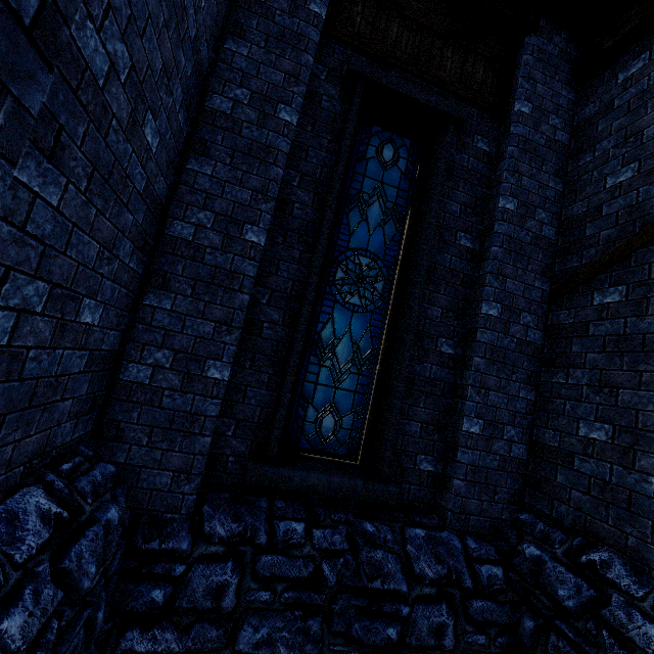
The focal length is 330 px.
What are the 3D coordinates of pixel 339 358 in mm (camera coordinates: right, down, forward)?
(166, 405, 4246)

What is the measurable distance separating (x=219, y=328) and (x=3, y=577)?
7.17 feet

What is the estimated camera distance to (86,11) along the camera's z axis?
1.65 m

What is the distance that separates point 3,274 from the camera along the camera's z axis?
1.57 metres

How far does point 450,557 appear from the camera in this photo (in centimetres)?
355

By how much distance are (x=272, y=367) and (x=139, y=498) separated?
1.74 meters

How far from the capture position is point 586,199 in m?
4.40

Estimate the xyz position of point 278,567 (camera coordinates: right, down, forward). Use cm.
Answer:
(-46, 228, 309)

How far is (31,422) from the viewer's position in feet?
6.88

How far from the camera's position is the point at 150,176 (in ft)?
9.56

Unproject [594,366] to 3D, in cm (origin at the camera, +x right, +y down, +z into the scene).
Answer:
(307, 45, 375)

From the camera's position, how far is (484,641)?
3.19 m

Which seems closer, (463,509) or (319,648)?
(319,648)

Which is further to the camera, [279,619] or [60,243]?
[279,619]

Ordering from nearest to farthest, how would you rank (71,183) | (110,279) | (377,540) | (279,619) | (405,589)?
(71,183), (110,279), (279,619), (405,589), (377,540)

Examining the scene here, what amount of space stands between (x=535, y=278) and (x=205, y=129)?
14.6ft

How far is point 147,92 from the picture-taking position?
8.11 ft

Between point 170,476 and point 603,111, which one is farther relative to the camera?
point 603,111

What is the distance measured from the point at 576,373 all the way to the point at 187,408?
444cm

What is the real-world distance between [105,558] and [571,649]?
13.0ft

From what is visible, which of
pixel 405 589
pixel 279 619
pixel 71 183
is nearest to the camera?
pixel 71 183

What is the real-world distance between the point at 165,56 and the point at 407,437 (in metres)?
4.45

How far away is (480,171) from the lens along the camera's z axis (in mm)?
4688
